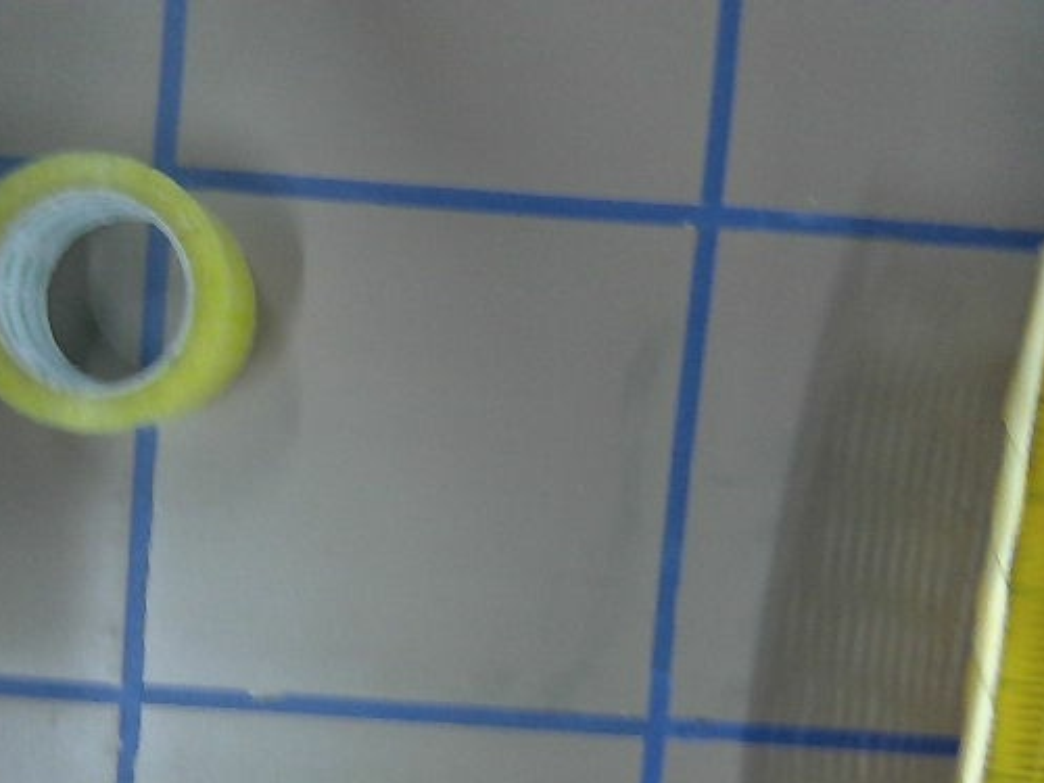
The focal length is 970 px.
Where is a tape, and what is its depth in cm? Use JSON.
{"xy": [65, 197], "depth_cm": 38.2}
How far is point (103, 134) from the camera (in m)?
0.425
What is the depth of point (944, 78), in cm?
42.2
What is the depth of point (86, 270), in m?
0.431
